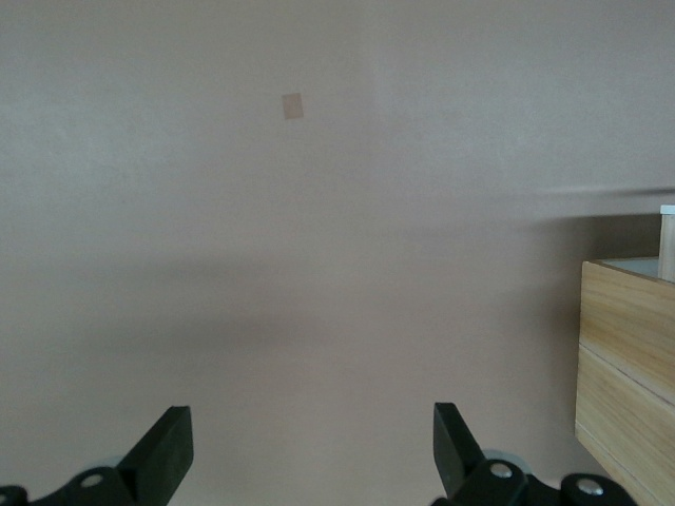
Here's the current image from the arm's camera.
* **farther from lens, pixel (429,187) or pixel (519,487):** pixel (429,187)
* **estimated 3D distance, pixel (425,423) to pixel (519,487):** 20.6 inches
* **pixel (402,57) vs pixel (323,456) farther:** pixel (323,456)
